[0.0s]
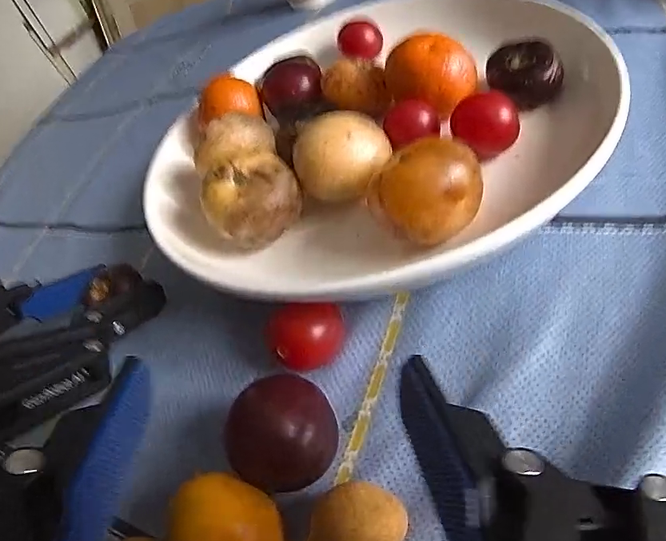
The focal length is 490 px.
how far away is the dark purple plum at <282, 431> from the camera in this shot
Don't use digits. Fifteen centimetres
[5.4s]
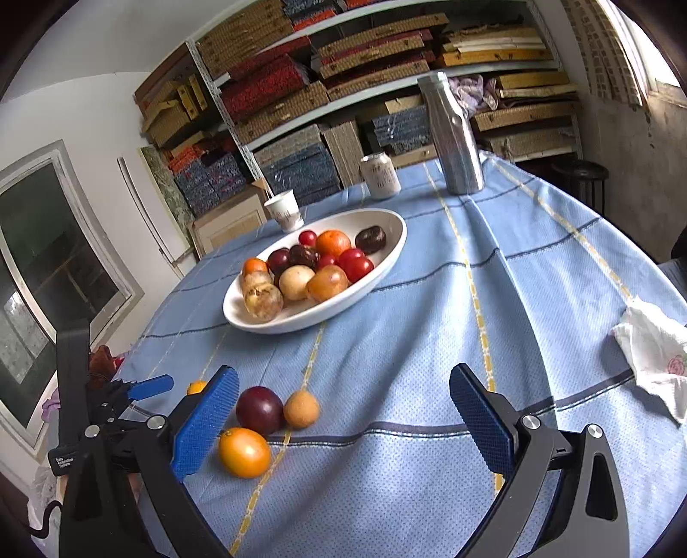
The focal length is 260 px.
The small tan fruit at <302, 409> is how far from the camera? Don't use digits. Seventeen centimetres
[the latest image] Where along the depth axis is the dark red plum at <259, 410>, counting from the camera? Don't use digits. Seventeen centimetres
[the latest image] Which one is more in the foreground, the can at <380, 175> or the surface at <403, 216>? The surface at <403, 216>
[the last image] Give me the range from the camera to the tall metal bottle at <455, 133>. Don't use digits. Thirty-three centimetres
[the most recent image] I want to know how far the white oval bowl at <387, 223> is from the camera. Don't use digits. Thirty-five centimetres
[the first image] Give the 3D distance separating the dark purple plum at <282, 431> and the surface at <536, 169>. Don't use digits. Fifteen centimetres
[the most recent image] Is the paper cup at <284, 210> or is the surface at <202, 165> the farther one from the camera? The surface at <202, 165>
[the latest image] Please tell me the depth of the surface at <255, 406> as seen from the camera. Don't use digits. Eighteen centimetres
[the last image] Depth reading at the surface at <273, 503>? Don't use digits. Thirteen centimetres
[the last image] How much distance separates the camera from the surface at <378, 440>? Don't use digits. Fourteen centimetres
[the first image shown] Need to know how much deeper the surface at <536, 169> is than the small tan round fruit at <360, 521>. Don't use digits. Seven centimetres
